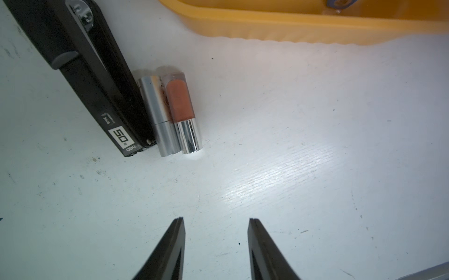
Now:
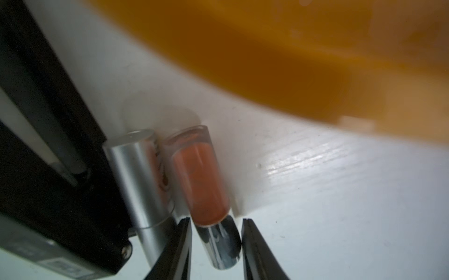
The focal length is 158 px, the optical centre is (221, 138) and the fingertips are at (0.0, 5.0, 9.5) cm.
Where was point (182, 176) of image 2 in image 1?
[170, 93]
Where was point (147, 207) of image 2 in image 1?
[157, 112]
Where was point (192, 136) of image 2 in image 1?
[178, 75]
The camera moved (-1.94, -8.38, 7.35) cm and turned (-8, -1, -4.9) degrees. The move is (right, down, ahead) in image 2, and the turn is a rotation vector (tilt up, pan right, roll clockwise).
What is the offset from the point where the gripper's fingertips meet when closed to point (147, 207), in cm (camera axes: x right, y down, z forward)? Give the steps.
Match in image 1: (157, 112)
Lens distortion: small
Without the rotation = (157, 112) rotated by (8, 1, 4.9) degrees = (161, 83)
Parallax in y = 83 - 207 = -124 px
Pixels from centre = 83 - 138 = -55 px
Depth = (focal length · move down - pixels from centre · move ahead) / parallax = (158 · (-8.38) - (-55) · 7.35) / (-124) = (-1324.04 - (-404.25)) / (-124) = -919.79 / (-124) = 7.4 cm
Right of the camera = (x - centre x) · depth / focal length = (147 - 221) · 7.4 / 158 = -3.5 cm
Down from the camera = (y - centre y) · depth / focal length = (207 - 138) · 7.4 / 158 = 3.2 cm
From the fingertips = (right, down, depth) - fingertips = (-3.5, 3.2, 7.4) - (0.0, 5.0, 9.5) = (-3.5, -1.8, -2.1) cm
Would the fingertips close on that exact spot? no
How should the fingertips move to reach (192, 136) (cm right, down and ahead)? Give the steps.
Match in image 1: (178, 75)
Lens distortion: small, but non-square pixels can throw off triangulation
Depth by eye ≈ 7.7 cm
Right of the camera = (x - centre x) · depth / focal length = (192 - 221) · 7.7 / 158 = -1.4 cm
Down from the camera = (y - centre y) · depth / focal length = (136 - 138) · 7.7 / 158 = -0.1 cm
From the fingertips = (right, down, depth) - fingertips = (-1.4, -0.1, 7.7) - (0.0, 5.0, 9.5) = (-1.4, -5.1, -1.8) cm
Would the fingertips close on that exact spot? no
